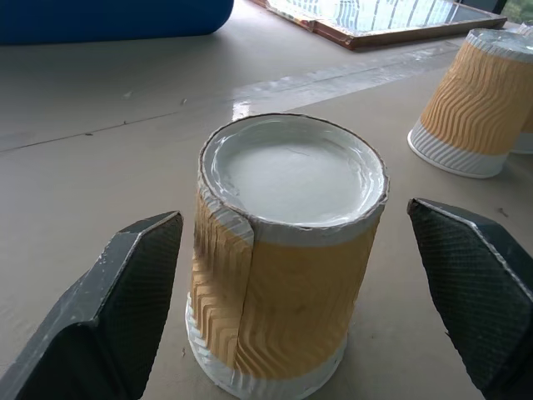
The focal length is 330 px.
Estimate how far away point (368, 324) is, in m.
0.13
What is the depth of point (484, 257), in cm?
6.8
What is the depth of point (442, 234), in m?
0.08
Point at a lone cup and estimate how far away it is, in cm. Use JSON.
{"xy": [286, 251], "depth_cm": 8.0}
